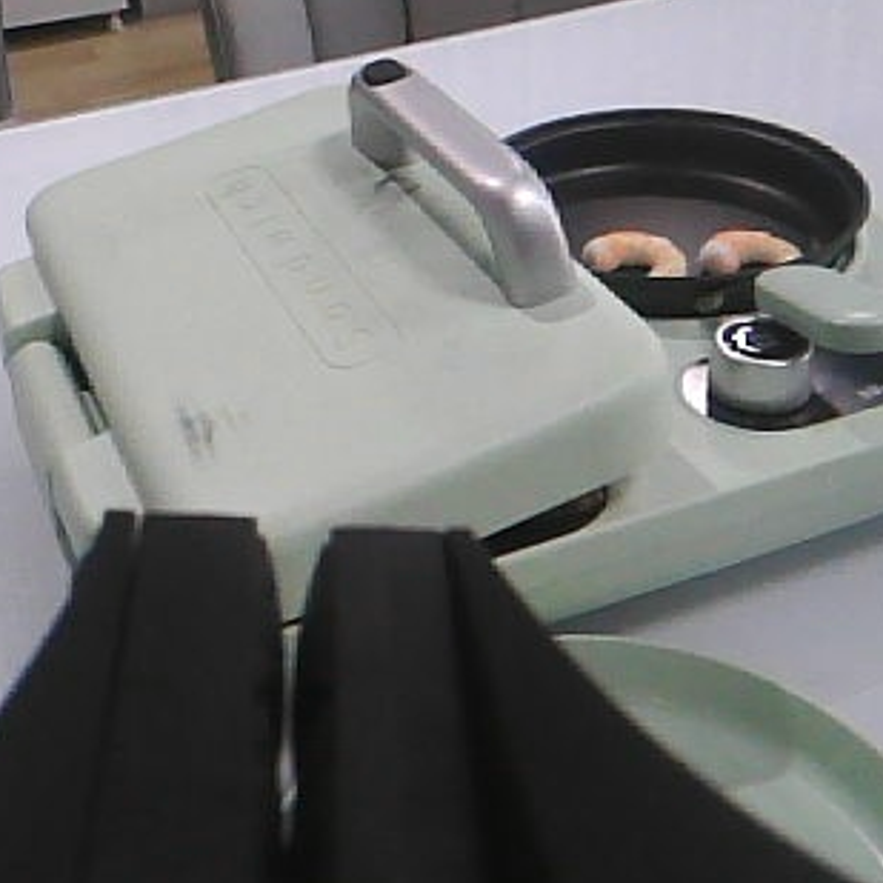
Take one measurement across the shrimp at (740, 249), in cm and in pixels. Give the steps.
Real span ≈ 3.6 cm
Edge pixels: (701, 257), (785, 240)
Apparent span = √((785 − 701)² + (257 − 240)²) = 86 px
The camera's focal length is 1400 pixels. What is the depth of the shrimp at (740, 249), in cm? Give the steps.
Depth = focal length × real span / apparent span = 1400 × 3.6 / 86 = 58.6 cm
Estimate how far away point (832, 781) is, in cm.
40.0
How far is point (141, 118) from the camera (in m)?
0.912
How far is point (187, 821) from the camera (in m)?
0.080
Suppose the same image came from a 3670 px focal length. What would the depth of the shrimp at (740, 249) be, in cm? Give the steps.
Depth = focal length × real span / apparent span = 3670 × 3.6 / 86 = 153.6 cm
